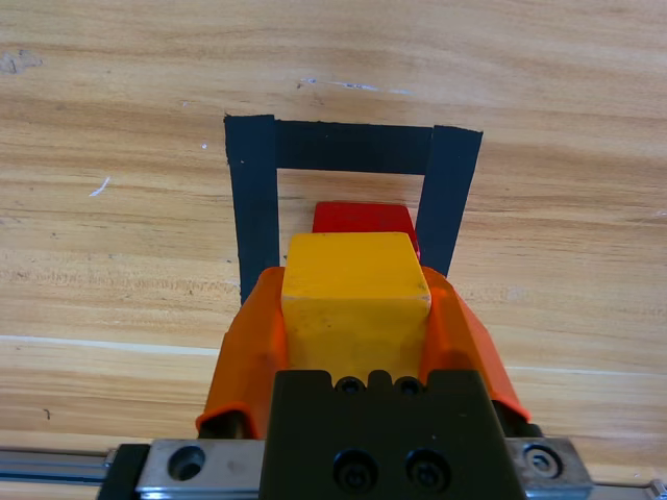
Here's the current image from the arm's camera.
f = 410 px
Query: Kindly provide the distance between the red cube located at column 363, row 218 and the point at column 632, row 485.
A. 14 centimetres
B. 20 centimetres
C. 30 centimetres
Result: C.
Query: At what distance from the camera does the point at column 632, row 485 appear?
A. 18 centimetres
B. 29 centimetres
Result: B.
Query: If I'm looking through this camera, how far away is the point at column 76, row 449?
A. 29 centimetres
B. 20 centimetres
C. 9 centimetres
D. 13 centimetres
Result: A.
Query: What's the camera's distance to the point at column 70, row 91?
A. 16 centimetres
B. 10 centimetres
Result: A.
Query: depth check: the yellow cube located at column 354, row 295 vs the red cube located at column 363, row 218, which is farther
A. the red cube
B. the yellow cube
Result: A.
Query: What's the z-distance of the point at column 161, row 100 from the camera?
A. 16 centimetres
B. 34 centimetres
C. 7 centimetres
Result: A.
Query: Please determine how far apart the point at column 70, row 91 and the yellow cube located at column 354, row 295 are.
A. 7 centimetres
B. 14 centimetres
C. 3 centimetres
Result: B.
